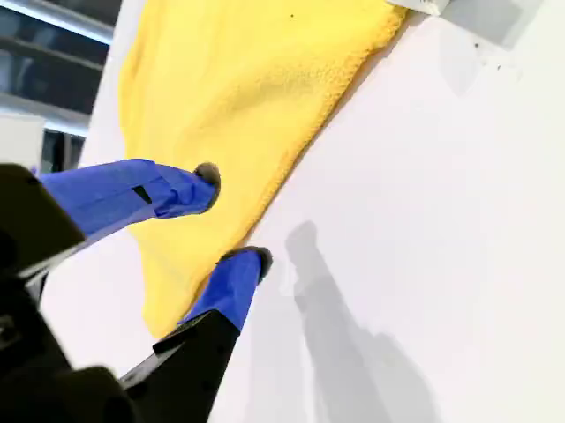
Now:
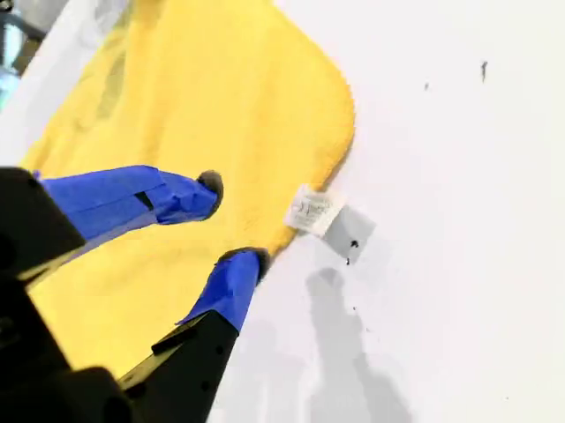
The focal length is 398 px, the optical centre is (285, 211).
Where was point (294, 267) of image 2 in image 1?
[392, 54]
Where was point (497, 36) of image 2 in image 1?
out of view
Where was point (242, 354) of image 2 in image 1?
[323, 196]
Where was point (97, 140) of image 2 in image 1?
[180, 18]
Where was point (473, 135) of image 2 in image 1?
out of view
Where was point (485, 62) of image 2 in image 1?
out of view
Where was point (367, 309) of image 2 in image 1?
[517, 67]
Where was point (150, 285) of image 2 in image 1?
[225, 145]
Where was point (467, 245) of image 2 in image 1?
out of view
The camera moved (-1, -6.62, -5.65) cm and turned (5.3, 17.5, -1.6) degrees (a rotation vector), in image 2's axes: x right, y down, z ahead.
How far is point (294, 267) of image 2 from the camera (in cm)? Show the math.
Match in image 1: (392, 54)
Lens distortion: small
Without the rotation = (392, 54) rotated by (-5.3, -17.5, 1.6) degrees = (270, 101)
Disparity in y = 101 - 267 = -166 px
Pixels from centre = 101 - 211 = -110 px
Depth = (focal length * move down - pixels from centre * move ahead) / disparity = (398 * (-6.62) - (-110) * (-5.65)) / (-166) = (-2634.76 - 621.5) / (-166) = -3256.26 / (-166) = 19.6 cm
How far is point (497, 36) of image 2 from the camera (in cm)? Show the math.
Match in image 1: out of view, so can't triangulate
Depth by eye ~ 16.1 cm
